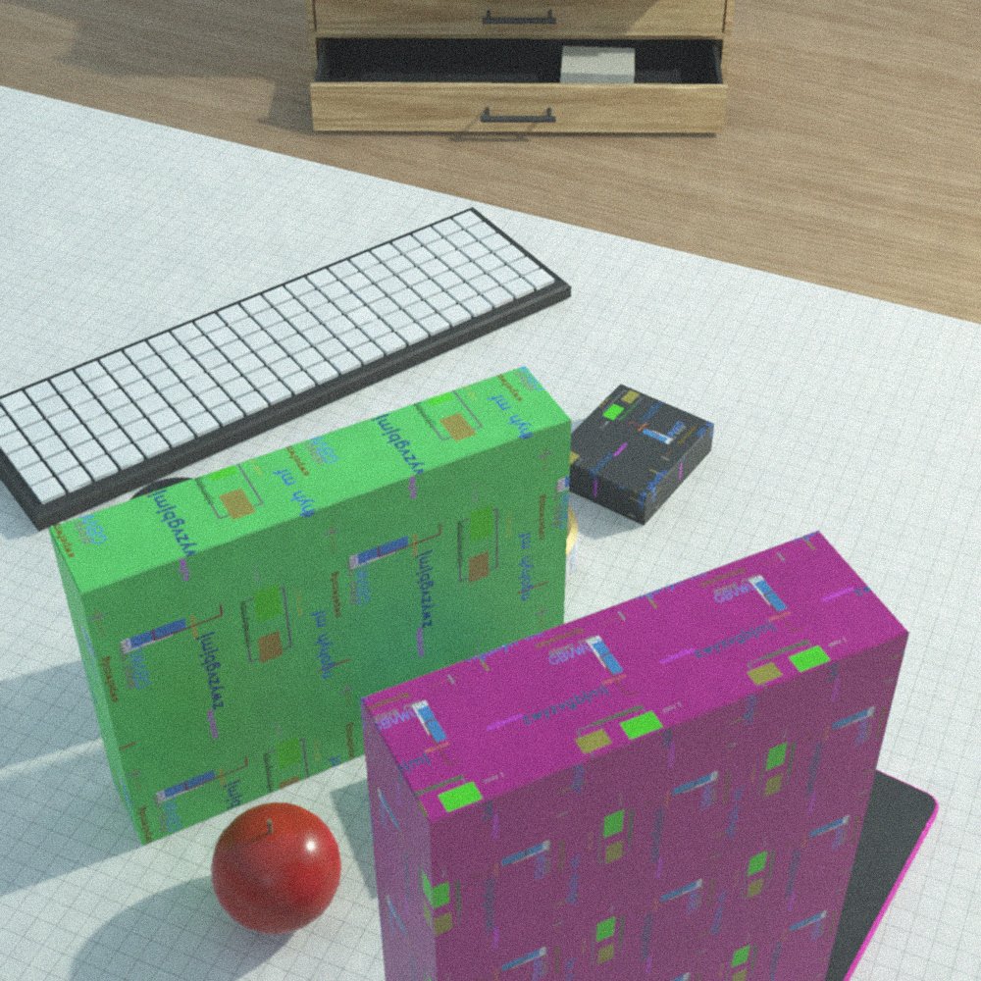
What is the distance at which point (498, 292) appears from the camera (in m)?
1.267

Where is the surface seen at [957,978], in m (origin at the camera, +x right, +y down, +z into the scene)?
(0.239, 0.249, 0.871)

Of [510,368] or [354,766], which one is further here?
[510,368]

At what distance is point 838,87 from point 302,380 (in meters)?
1.971

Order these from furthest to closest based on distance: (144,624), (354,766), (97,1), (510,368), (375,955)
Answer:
(97,1), (510,368), (354,766), (375,955), (144,624)

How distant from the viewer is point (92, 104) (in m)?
2.893

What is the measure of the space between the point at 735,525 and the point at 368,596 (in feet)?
1.033

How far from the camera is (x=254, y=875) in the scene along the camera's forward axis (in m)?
0.853

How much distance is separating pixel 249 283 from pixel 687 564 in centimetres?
43.2

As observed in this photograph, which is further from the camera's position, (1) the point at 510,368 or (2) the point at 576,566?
(1) the point at 510,368

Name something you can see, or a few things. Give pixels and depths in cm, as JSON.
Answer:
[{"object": "keyboard", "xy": [262, 363], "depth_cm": 120.8}]

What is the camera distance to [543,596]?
37.98 inches

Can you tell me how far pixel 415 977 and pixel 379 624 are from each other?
0.269 metres

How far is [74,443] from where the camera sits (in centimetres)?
114.7

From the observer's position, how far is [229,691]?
34.87 inches

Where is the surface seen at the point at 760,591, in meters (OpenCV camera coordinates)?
(0.102, 0.038, 0.643)

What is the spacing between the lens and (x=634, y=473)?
1.110 m

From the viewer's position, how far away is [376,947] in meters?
0.886
